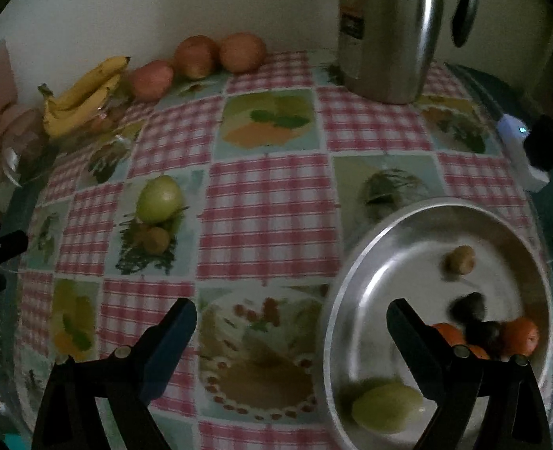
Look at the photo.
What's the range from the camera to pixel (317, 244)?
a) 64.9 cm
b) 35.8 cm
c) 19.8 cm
c
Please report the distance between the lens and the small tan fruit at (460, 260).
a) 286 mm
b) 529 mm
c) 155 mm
c
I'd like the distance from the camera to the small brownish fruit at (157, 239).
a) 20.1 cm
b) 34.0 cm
a
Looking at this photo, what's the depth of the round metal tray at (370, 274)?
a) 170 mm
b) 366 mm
a
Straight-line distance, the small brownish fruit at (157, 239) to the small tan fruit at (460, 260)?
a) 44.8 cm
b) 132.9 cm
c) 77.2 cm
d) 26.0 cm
d
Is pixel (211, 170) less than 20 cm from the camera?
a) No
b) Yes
a
